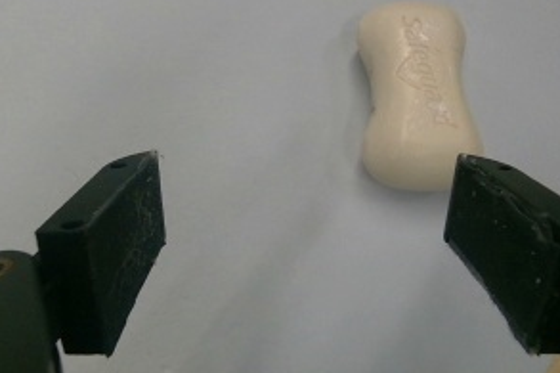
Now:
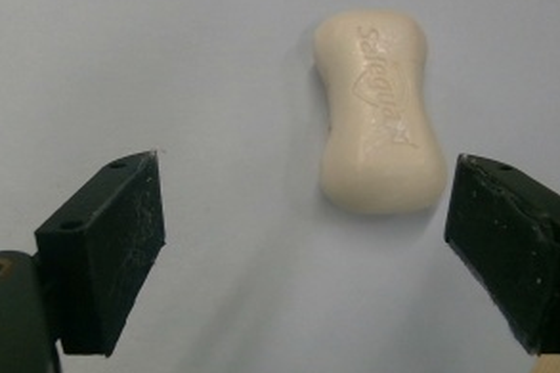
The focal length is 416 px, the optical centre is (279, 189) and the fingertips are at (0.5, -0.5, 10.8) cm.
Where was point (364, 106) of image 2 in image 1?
[407, 88]
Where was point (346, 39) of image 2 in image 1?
[391, 27]
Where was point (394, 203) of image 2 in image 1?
[434, 179]
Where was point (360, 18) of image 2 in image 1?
[404, 8]
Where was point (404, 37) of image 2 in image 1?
[445, 26]
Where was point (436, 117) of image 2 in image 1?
[471, 106]
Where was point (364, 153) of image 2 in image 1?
[407, 131]
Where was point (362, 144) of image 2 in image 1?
[405, 122]
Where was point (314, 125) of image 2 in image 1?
[355, 108]
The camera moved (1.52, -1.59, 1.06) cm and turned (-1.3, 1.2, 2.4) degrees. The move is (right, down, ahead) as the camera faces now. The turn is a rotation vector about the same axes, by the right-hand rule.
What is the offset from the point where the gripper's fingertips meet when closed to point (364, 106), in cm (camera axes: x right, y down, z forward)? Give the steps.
Match in image 1: (407, 88)
Lens distortion: small
With the camera's turn undone = (407, 88) rotated by (1.3, -1.2, -2.4) degrees = (394, 73)
Shift in y = 73 - 106 = -33 px
Pixels from centre = 73 - 189 = -116 px
Depth = (focal length × move down - pixels from centre × move ahead) / shift = (416 × (-1.59) - (-116) × 1.06) / (-33) = (-661.44 - (-122.96)) / (-33) = -538.48 / (-33) = 16.3 cm
Right of the camera = (x - centre x) × depth / focal length = (364 - 279) × 16.3 / 416 = 3.3 cm
Down from the camera = (y - centre y) × depth / focal length = (106 - 189) × 16.3 / 416 = -3.3 cm
From the fingertips = (right, down, depth) - fingertips = (3.3, -3.3, 16.3) - (0.5, -0.5, 10.8) = (2.8, -2.8, 5.5) cm
Between the fingers? no
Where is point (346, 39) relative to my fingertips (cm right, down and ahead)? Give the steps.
Match in image 1: (391, 27)
Lens distortion: small
With the camera's turn undone = (391, 27) rotated by (1.3, -1.2, -2.4) degrees = (376, 13)
Shift in x = 376 - 346 = 30 px
Pixels from centre = 376 - 279 = 97 px
Depth = (focal length × move right - pixels from centre × move ahead) / shift = (416 × 1.52 - 97 × 1.06) / 30 = (632.32 - 102.82) / 30 = 529.5 / 30 = 17.6 cm
Right of the camera = (x - centre x) × depth / focal length = (346 - 279) × 17.6 / 416 = 2.8 cm
Down from the camera = (y - centre y) × depth / focal length = (39 - 189) × 17.6 / 416 = -6.3 cm
From the fingertips = (right, down, depth) - fingertips = (2.8, -6.3, 17.6) - (0.5, -0.5, 10.8) = (2.3, -5.8, 6.8) cm
Between the fingers? no
